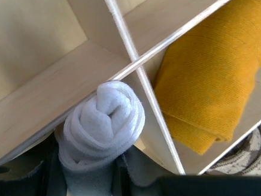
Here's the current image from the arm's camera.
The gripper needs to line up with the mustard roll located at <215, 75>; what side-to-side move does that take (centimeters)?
Right by 6.9 centimeters.
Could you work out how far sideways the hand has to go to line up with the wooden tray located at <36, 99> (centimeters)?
Left by 2.5 centimeters.
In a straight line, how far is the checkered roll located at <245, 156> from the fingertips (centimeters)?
12.1 centimeters.
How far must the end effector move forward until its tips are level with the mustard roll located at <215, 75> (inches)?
0.4 inches.
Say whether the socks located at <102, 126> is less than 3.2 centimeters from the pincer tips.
Nope.
